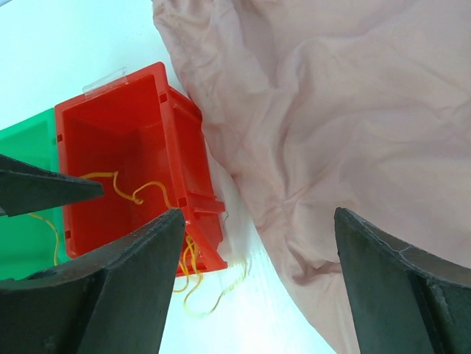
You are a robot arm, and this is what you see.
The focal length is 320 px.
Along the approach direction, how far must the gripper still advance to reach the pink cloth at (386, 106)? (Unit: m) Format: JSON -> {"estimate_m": 0.130}
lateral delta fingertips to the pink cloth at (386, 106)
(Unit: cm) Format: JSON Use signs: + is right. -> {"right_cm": 10.6}
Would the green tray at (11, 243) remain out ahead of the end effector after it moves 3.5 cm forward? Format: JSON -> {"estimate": true}
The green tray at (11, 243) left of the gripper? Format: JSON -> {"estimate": true}
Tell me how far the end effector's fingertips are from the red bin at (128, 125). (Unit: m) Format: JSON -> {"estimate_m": 0.248}
